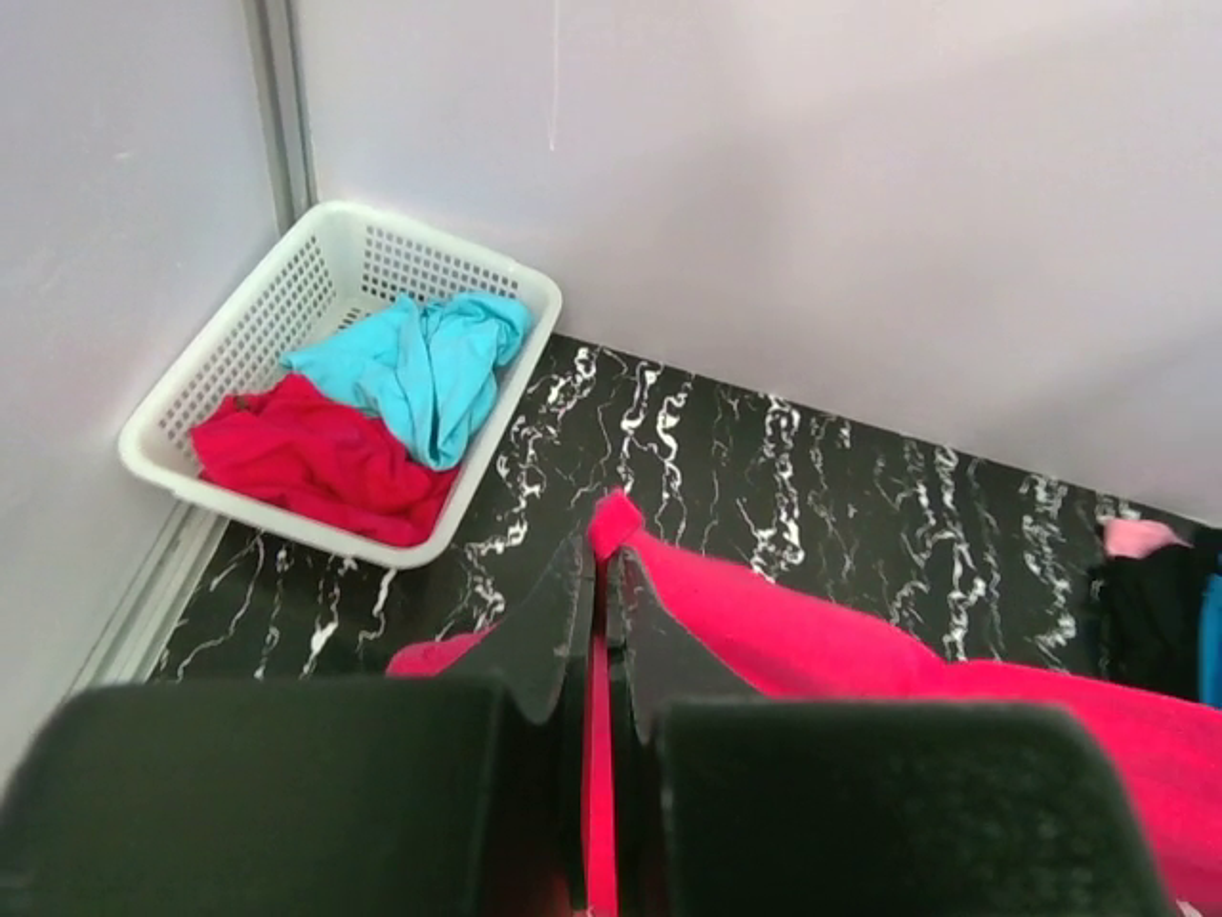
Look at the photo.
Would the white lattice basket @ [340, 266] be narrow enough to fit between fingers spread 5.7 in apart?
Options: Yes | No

No

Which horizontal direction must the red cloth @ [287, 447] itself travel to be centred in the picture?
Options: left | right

right

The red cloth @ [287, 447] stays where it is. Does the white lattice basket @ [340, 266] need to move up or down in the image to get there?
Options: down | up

down

